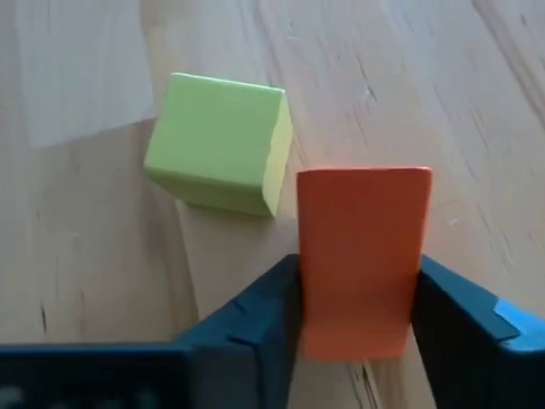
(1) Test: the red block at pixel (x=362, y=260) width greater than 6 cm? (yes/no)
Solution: No.
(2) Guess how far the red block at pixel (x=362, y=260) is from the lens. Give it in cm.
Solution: 9.0
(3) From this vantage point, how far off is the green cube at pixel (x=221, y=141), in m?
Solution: 0.089
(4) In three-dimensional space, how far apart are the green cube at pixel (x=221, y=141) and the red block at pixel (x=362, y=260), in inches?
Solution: 1.8
